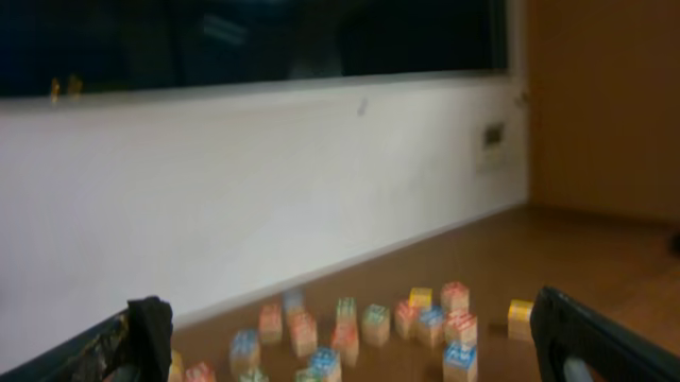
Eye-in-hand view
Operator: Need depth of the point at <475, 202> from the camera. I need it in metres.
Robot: About 0.970 m
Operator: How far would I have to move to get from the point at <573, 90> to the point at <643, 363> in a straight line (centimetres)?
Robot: About 107.1 cm
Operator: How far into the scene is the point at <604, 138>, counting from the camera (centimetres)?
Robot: About 87.4 cm
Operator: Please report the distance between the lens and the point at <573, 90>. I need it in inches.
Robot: About 35.9 in
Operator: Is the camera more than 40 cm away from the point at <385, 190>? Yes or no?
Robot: Yes
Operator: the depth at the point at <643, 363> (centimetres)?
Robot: About 5.8 cm
